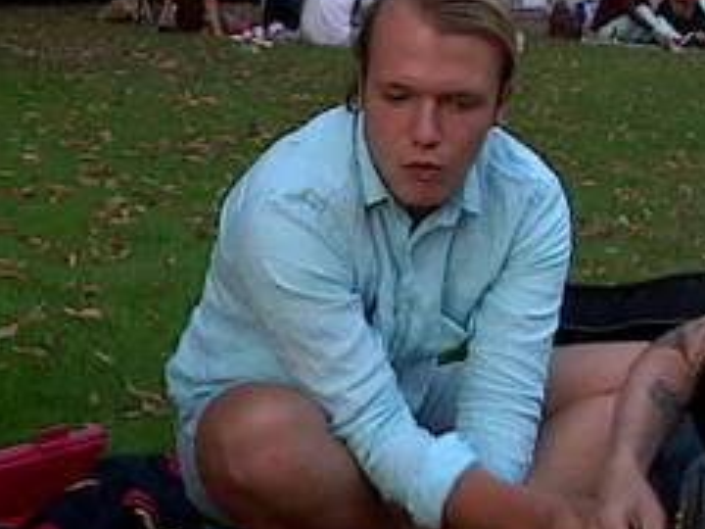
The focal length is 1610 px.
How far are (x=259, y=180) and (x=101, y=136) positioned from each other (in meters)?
7.47

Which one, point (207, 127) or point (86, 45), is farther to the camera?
point (86, 45)

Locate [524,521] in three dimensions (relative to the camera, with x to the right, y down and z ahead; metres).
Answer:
(0.33, 0.49, 3.09)

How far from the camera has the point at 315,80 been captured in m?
14.4

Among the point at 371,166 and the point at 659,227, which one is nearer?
the point at 371,166

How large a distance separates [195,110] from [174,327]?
6097mm

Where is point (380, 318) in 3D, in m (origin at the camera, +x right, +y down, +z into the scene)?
(0.06, 0.12, 3.65)

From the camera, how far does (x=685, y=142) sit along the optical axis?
12.3 m

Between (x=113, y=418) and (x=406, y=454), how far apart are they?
7.05ft

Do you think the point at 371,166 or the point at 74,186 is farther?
the point at 74,186

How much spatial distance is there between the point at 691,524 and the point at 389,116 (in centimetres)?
110

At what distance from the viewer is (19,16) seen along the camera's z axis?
2190 centimetres

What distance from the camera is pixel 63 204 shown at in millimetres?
8560

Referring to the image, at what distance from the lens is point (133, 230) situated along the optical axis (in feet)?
26.3

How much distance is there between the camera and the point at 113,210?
8.44 m

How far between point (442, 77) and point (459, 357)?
0.83m

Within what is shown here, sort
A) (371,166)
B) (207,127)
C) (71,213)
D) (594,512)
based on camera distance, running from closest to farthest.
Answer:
1. (594,512)
2. (371,166)
3. (71,213)
4. (207,127)

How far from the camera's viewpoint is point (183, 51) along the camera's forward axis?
54.8 feet

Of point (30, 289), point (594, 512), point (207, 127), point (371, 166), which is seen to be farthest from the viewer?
point (207, 127)

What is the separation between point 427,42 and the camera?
329cm

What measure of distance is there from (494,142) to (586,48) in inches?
683

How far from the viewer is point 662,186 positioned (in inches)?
402

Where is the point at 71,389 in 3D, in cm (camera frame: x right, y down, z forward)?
(-96, 43, 552)
